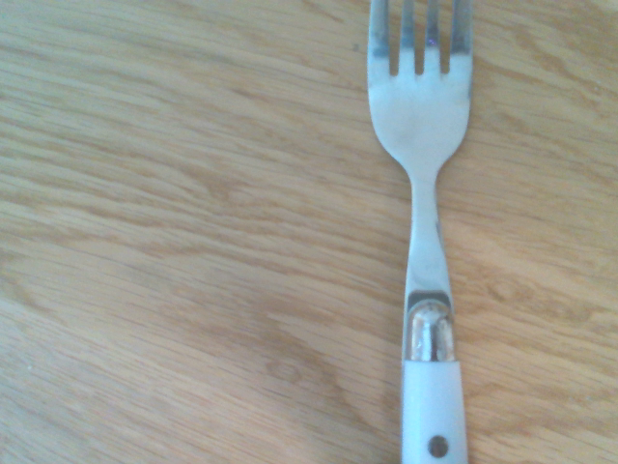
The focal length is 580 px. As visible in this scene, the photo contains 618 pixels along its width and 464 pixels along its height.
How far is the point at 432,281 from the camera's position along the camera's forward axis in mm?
146

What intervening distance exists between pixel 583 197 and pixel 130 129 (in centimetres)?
12.3

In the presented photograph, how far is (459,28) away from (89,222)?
113 mm

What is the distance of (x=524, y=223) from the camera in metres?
0.155

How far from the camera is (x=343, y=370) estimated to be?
0.502 ft

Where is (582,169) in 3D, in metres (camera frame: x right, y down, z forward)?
(0.072, -0.015, 0.156)

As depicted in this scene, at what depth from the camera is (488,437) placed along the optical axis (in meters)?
0.149

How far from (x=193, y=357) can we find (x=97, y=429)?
0.031 meters

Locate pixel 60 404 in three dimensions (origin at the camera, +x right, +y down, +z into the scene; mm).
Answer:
(-66, 47, 156)

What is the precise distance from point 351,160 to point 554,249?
0.191 feet

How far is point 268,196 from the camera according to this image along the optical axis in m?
0.159

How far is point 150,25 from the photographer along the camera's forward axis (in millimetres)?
166

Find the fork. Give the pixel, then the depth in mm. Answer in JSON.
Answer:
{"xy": [422, 242], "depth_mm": 149}

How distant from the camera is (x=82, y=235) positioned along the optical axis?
161mm

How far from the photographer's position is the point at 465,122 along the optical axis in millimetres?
156
